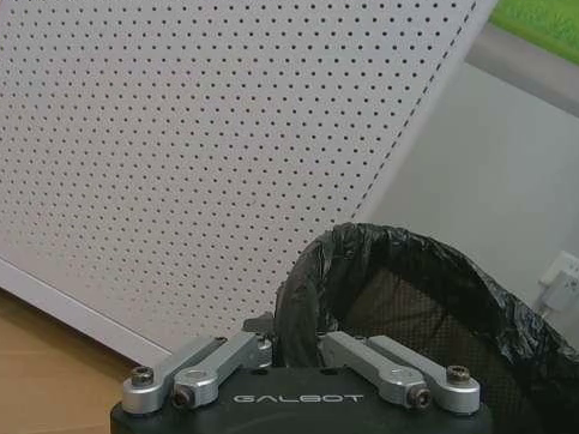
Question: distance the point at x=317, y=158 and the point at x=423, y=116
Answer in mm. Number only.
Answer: 133

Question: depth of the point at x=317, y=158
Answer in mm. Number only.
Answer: 569

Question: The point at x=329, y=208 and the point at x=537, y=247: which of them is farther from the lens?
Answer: point at x=537, y=247

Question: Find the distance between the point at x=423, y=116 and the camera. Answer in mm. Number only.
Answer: 563

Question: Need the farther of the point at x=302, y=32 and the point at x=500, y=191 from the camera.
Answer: point at x=500, y=191

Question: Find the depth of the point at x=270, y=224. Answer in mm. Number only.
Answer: 595

